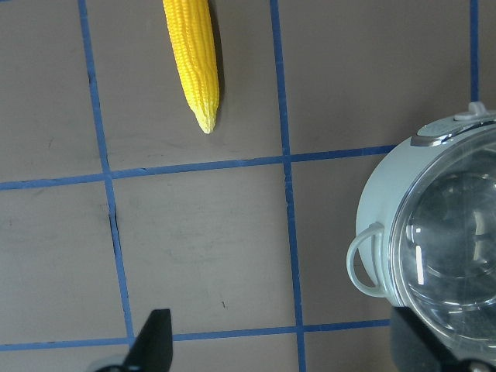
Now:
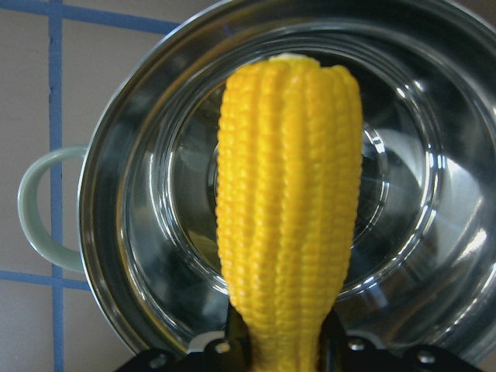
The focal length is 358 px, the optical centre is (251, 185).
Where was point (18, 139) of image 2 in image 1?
[269, 238]
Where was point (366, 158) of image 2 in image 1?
out of view
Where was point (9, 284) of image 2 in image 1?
[267, 337]
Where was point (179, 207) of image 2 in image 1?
hidden
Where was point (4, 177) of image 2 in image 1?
[261, 264]
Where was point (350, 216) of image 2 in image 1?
out of view
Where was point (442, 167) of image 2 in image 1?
out of view
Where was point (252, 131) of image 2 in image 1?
out of view
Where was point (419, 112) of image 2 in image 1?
out of view
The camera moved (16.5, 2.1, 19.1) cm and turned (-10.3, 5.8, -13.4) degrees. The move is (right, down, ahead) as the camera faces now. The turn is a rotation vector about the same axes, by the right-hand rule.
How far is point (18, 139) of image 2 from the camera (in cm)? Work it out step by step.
In image 1: (269, 238)
Lens distortion: small
Without the rotation = (269, 238) rotated by (10.3, -5.8, 13.4) degrees = (228, 172)
Shift in x = 228 - 18 = 210 px
Pixels from centre = 228 - 251 = -23 px
Depth = (focal length * move right - pixels from centre * move ahead) / shift = (358 * 16.5 - (-23) * 19.1) / 210 = (5907 - (-439.3)) / 210 = 6346.3 / 210 = 30.2 cm
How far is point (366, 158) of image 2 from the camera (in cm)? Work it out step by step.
In image 1: out of view, so can't triangulate
Estimated depth ≈ 26.6 cm
